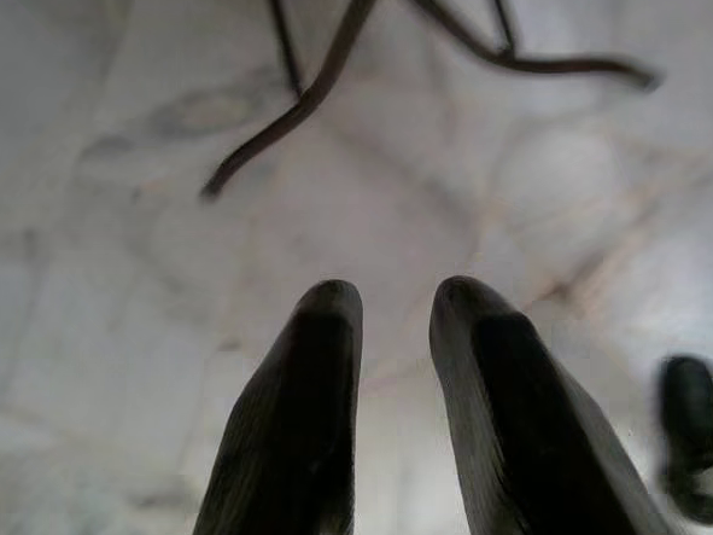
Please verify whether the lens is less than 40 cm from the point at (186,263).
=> no
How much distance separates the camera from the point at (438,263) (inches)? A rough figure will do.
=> 26 in
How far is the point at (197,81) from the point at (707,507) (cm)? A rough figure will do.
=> 92 cm
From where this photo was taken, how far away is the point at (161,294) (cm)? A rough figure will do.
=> 80 cm
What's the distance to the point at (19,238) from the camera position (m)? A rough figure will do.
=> 0.86 m
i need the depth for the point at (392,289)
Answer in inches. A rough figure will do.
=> 27 in
